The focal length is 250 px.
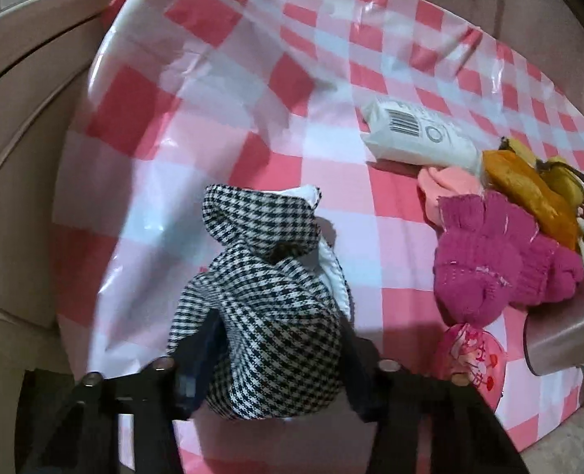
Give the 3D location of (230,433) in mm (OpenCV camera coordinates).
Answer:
(-30, 100, 98)

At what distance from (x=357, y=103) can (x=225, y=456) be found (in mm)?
342

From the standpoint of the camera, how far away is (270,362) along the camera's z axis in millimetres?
82

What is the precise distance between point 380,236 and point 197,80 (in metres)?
0.175

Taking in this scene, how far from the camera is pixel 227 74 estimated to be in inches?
6.56

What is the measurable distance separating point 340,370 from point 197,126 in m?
0.168

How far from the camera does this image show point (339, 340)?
0.094m

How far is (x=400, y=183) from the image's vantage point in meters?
0.198

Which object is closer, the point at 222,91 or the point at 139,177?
the point at 139,177

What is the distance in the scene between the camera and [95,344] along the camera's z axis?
9.4 cm

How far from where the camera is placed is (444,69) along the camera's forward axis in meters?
0.323

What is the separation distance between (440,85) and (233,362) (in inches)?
19.08

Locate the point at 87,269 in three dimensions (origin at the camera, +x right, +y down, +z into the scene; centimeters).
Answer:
(-11.3, 1.7, 10.6)

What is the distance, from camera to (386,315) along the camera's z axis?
138 mm

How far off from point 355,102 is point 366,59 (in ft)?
0.414

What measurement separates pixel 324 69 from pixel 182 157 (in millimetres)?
227

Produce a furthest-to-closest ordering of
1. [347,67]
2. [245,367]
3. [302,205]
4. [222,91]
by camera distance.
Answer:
[347,67], [222,91], [302,205], [245,367]

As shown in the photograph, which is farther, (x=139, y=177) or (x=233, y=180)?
(x=233, y=180)

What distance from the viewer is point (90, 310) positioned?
0.099 meters

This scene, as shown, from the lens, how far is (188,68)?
146mm

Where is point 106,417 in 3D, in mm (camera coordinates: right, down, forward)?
(-54, 53, 45)

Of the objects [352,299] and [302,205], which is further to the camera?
[352,299]

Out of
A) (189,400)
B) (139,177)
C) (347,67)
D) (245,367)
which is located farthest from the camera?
(347,67)
